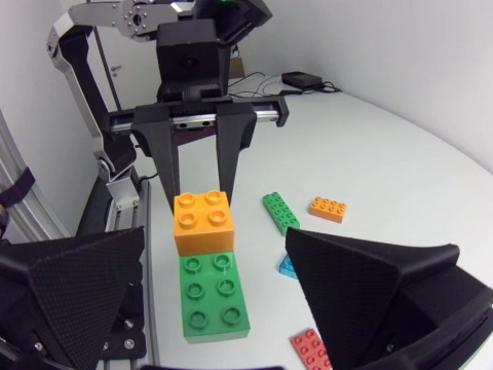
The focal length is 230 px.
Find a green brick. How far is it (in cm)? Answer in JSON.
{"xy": [214, 312], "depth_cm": 9.5}
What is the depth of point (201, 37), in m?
0.139
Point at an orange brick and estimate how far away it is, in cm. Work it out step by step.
Position in the image: (202, 217)
Edge pixels: (174, 225), (231, 220)
Size in pixels = sqrt((231 - 174)^2 + (225 - 220)^2) = 57 px
Real size ≈ 3.1 cm
Depth = focal length * real size / size in pixels = 230 * 3.1 / 57 = 12.5 cm
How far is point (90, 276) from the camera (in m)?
0.064
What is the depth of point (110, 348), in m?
0.206
